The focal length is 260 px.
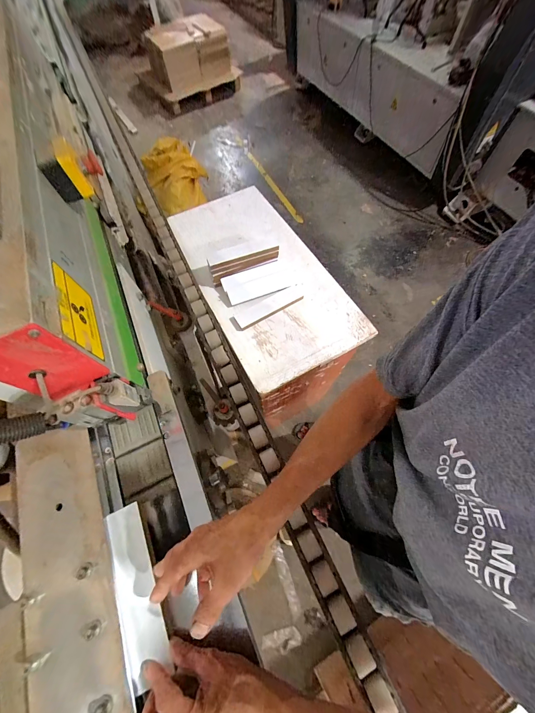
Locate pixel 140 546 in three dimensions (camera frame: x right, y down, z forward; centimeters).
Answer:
(-17.1, 25.5, 35.3)

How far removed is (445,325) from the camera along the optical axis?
24.1 cm

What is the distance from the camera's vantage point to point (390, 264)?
6.038ft

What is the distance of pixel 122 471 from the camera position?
412 mm

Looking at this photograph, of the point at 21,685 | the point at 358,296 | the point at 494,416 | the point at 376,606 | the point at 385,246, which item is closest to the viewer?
the point at 494,416

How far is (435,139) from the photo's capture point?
1.870 metres

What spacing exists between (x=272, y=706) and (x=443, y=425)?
33.0 cm

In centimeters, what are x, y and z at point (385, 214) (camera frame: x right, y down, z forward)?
(90.1, -108.5, 200.7)

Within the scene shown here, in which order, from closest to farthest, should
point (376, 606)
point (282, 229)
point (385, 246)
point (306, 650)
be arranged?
point (376, 606) → point (282, 229) → point (306, 650) → point (385, 246)

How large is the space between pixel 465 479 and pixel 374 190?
2420 millimetres

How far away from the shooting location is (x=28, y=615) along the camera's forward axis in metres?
0.322

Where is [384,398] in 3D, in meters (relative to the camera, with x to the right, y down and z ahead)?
(0.154, 0.055, 0.344)

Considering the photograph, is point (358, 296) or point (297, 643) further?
point (358, 296)

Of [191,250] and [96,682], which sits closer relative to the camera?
[96,682]

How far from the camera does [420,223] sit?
202.2 centimetres

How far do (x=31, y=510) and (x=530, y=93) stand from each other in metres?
2.854

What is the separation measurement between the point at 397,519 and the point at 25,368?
435 millimetres

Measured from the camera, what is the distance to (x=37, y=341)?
253mm

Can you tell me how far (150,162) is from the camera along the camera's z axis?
1389 mm

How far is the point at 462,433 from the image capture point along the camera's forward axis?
214 mm

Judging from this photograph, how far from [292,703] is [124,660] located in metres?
0.195

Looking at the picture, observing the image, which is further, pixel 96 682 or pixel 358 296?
pixel 358 296

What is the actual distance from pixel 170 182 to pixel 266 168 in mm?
957
